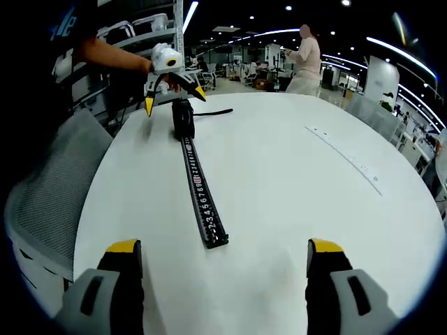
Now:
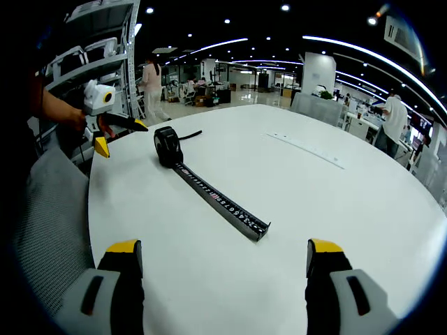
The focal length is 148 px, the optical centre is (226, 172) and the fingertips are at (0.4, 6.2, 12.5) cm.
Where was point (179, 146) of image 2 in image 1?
[191, 119]
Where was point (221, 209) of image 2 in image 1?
[194, 197]
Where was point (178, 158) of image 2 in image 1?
[189, 133]
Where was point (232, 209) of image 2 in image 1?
[205, 200]
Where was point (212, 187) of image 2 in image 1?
[201, 169]
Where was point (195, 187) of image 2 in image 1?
[187, 165]
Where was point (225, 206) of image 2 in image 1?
[199, 194]
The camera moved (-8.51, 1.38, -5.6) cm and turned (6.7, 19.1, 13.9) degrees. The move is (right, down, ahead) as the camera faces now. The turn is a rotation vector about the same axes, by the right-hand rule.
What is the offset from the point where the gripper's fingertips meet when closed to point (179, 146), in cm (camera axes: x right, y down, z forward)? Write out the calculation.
In image 1: (191, 119)
Lens distortion: small
Without the rotation = (191, 119) rotated by (-6.7, -19.1, -13.9) degrees = (123, 148)
Disparity in x = 123 - 179 = -56 px
Pixels from centre = 123 - 226 = -103 px
Depth = (focal length × move right - pixels from centre × move ahead) / disparity = (148 × (-8.51) - (-103) × (-5.6)) / (-56) = (-1259.48 - 576.8) / (-56) = -1836.28 / (-56) = 32.8 cm
Right of the camera ≈ -11.0 cm
Down from the camera ≈ -6.2 cm
From the fingertips = (right, down, depth) - fingertips = (-11.0, -6.2, 32.8) - (0.4, 6.2, 12.5) = (-11.4, -12.4, 20.3) cm
Between the fingers? no
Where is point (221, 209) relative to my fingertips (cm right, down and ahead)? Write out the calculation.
In image 1: (194, 197)
Lens distortion: small
Without the rotation = (194, 197) rotated by (-6.7, -19.1, -13.9) degrees = (145, 235)
Disparity in x = 145 - 221 = -76 px
Pixels from centre = 145 - 226 = -81 px
Depth = (focal length × move right - pixels from centre × move ahead) / disparity = (148 × (-8.51) - (-81) × (-5.6)) / (-76) = (-1259.48 - 453.6) / (-76) = -1713.08 / (-76) = 22.5 cm
Right of the camera = (x - centre x) × depth / focal length = (221 - 226) × 22.5 / 148 = -0.8 cm
Down from the camera = (y - centre y) × depth / focal length = (209 - 172) × 22.5 / 148 = 5.6 cm
From the fingertips = (right, down, depth) - fingertips = (-0.8, 5.6, 22.5) - (0.4, 6.2, 12.5) = (-1.2, -0.6, 10.0) cm
Between the fingers? no
